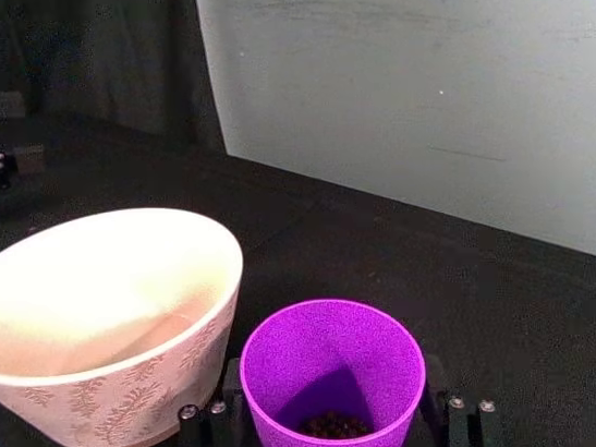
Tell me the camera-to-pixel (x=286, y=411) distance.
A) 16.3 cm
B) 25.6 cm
A

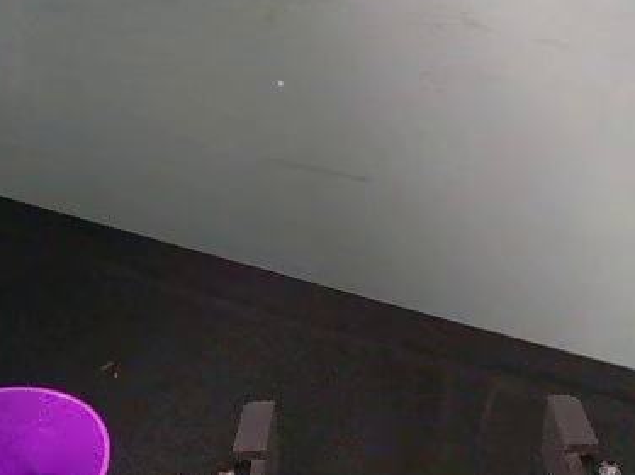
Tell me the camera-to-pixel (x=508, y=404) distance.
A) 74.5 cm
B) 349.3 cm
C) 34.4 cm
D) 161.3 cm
C

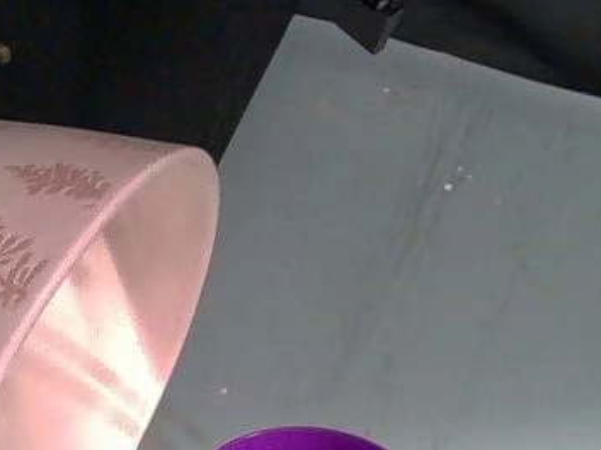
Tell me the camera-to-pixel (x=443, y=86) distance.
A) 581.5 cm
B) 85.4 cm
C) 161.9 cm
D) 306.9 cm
B

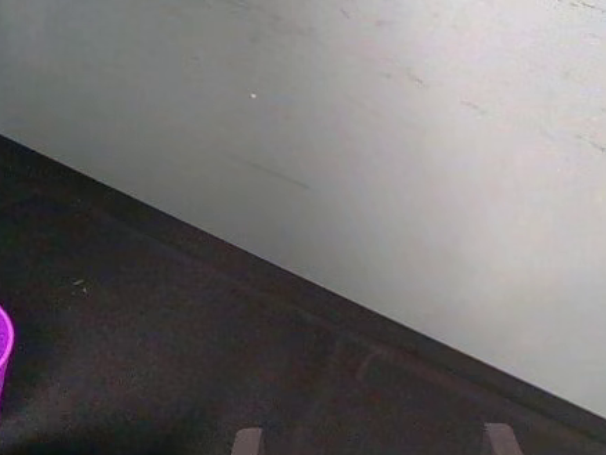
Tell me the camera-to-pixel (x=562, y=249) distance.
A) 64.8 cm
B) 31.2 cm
A

